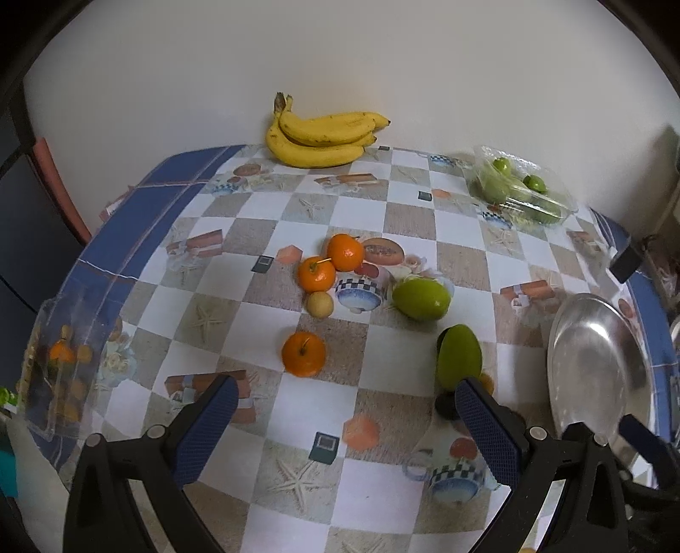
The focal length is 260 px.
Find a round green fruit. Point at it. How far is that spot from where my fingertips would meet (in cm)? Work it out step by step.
Where the fingertips would meet: pixel (344, 367), depth: about 13.1 cm
Round green fruit: pixel (421, 298), depth: about 22.5 cm
Ahead = object depth - fingertip depth = 22.5 - 13.1 = 9.4 cm
Right of the fingertips: about 6.8 cm
Down from the fingertips: about -3.6 cm
Distance = sqrt(ahead^2 + right^2 + down^2) = sqrt(9.4^2 + 6.8^2 + (-3.6)^2) = 12.1 cm
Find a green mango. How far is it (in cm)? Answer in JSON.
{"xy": [460, 356], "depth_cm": 18.0}
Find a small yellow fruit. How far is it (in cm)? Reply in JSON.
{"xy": [320, 303], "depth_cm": 23.6}
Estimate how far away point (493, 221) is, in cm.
32.5
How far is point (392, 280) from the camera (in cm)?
27.2
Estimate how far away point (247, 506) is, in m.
0.153
